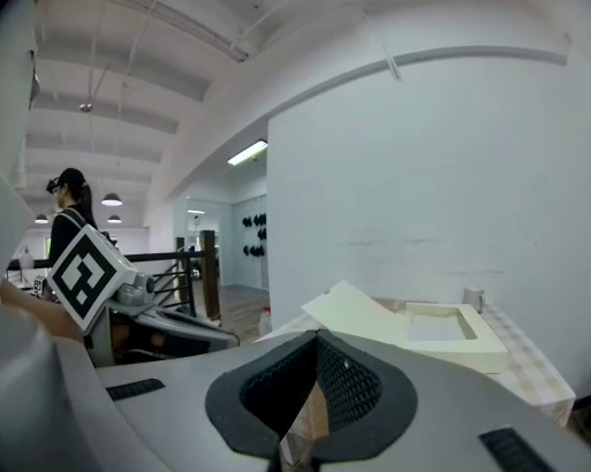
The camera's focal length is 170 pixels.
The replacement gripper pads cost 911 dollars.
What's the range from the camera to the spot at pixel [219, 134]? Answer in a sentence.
That's 1.84 m.

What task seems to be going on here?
A gripper seems to be working near an open box on a table, perhaps to pack or close it.

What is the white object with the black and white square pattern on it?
A marker for visual tracking

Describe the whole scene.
A dark-tipped gripper points toward a table with a checked cloth, where a pale yellow box sits open against a white wall. To the left, a person with dark hair in a ponytail and a black cap stands near a dark railing. Behind them is a large white room with hanging lamps, and a doorway leads to another room with dark round items on the wall.

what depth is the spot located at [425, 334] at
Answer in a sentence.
The camera is 0.38 m from the spot located at [425, 334].

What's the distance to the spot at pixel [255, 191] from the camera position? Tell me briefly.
Estimated at 4.41 m.

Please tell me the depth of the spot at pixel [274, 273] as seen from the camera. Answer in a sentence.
It's about 1.26 m away.

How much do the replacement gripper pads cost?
The replacement gripper pads cost 911 dollars.

